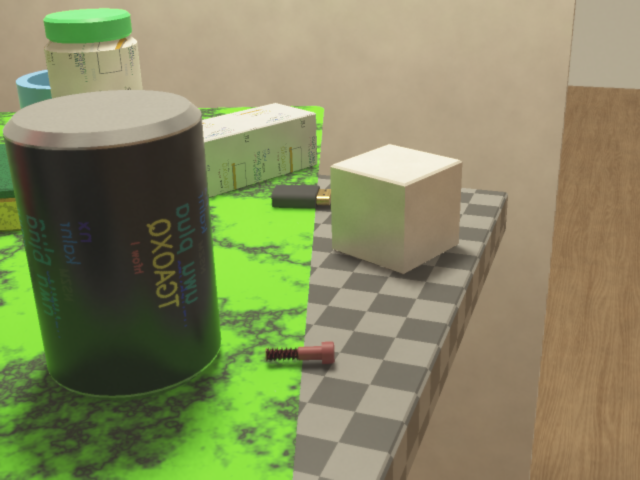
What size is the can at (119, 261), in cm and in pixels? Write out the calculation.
Physical size ≈ 12.5 cm
Endpoints: (98, 91), (136, 398)
Size in the image = √((136 - 98)² + (398 - 91)²) = 309 px
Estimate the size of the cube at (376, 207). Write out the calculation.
Physical size ≈ 7.0 cm
Endpoints: (331, 206), (459, 211)
Size in the image = √((459 - 331)² + (211 - 206)²) = 128 px
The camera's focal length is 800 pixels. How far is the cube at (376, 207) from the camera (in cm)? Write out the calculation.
Distance from the camera = focal length · physical size / size in the image = 800 · 7.0 / 128 = 43.8 cm
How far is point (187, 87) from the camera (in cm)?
99.3
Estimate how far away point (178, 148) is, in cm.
29.0
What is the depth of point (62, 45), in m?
0.512
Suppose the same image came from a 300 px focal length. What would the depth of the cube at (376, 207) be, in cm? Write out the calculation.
Distance from the camera = focal length · physical size / size in the image = 300 · 7.0 / 128 = 16.4 cm
